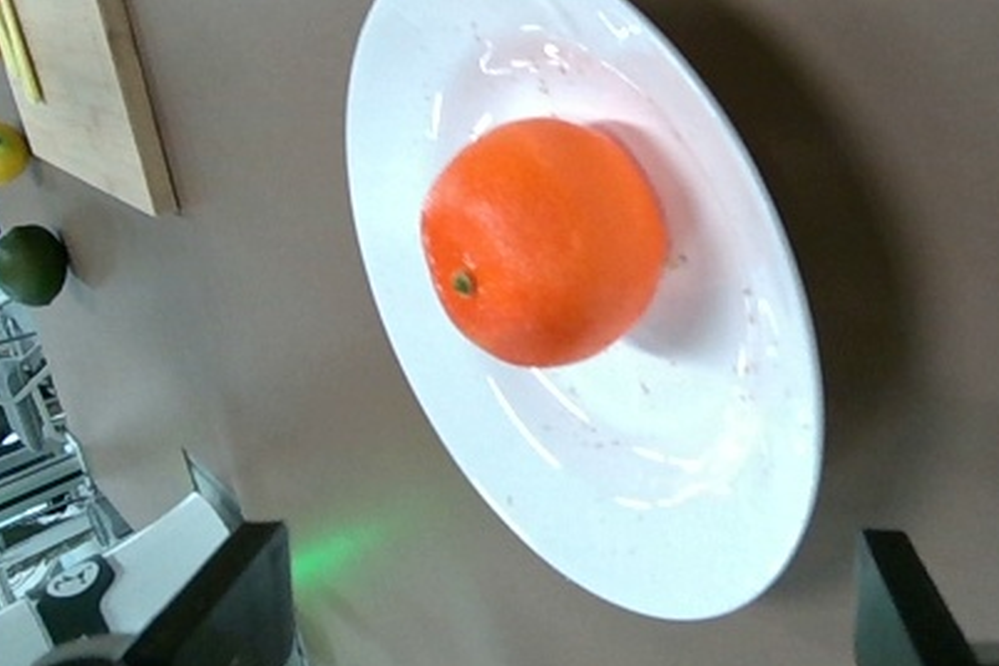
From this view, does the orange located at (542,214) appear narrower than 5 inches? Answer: yes
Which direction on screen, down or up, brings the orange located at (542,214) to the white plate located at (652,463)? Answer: down
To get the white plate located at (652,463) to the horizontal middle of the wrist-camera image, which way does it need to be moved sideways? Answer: left
